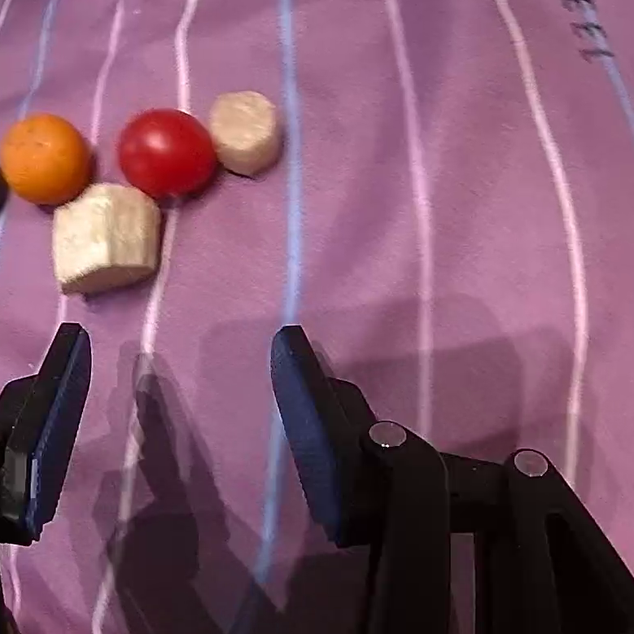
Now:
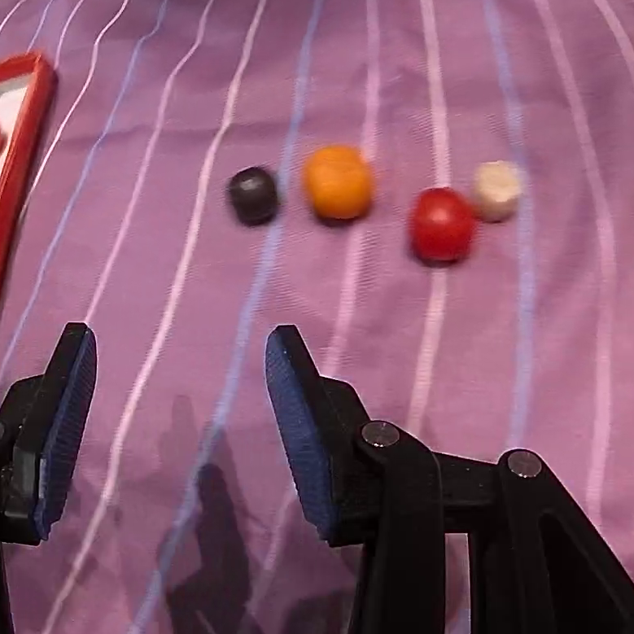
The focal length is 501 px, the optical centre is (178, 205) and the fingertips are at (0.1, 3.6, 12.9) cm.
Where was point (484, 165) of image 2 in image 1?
[223, 98]
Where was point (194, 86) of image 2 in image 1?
out of view
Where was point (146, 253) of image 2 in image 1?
out of view
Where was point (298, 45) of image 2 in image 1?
out of view
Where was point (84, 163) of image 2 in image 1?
out of view
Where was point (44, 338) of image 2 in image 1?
out of view
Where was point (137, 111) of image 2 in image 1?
out of view
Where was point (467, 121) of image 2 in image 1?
[220, 43]
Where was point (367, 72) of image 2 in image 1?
[115, 10]
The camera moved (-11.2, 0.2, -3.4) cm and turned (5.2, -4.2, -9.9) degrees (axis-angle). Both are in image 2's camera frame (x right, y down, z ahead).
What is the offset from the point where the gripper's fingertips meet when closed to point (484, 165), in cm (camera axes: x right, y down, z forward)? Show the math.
In image 1: (223, 98)
Lens distortion: too large to triangulate
Depth by eye ~ 20.2 cm
Right of the camera ~ 14.3 cm
Down from the camera ~ -1.9 cm
Offset = (right, down, depth) - fingertips = (14.3, -1.9, 20.2) - (0.1, 3.6, 12.9) = (14.2, -5.5, 7.3) cm
Between the fingers? no
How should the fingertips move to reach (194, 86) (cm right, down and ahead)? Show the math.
In image 1: out of view, so can't triangulate
Depth by eye ~ 32.2 cm
Right of the camera ~ 1.1 cm
Down from the camera ~ -7.8 cm
Offset = (right, down, depth) - fingertips = (1.1, -7.8, 32.2) - (0.1, 3.6, 12.9) = (1.0, -11.4, 19.3) cm
Between the fingers? no
